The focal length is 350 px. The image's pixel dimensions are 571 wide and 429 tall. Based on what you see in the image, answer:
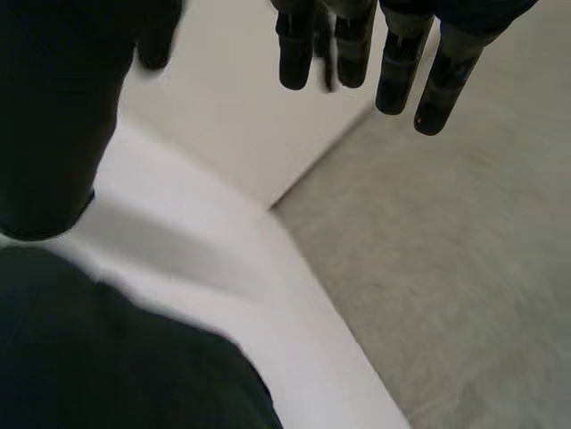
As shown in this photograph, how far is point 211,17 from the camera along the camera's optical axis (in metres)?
0.597

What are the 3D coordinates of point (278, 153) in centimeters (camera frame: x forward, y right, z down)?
(84.7, -0.9, -14.0)

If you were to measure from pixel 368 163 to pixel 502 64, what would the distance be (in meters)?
0.327

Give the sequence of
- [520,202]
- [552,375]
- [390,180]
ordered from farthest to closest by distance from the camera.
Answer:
[390,180], [520,202], [552,375]

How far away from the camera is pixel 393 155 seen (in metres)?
0.789

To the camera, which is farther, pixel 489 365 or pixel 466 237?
pixel 466 237

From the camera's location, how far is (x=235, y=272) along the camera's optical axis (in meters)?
0.507

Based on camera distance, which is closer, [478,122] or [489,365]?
[489,365]

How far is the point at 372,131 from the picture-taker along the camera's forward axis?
2.794ft

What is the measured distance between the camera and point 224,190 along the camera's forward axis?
753mm

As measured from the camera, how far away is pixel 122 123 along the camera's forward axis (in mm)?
610

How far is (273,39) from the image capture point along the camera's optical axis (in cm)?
66.8

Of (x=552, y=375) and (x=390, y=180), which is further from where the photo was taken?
(x=390, y=180)

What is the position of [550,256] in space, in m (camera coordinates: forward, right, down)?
(0.538, 0.415, 0.069)

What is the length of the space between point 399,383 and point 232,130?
0.579 metres

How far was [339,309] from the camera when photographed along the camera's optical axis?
2.375 ft

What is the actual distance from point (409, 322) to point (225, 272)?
0.358 m

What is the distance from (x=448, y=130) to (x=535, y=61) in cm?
19.4

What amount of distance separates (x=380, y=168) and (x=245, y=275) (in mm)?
434

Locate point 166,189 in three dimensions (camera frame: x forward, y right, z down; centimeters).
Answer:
(53.7, -17.7, -3.3)

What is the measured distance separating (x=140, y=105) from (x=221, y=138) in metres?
0.176

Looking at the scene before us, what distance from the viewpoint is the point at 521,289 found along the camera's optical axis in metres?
0.544

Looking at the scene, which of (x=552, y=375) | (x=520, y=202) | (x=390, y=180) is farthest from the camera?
(x=390, y=180)
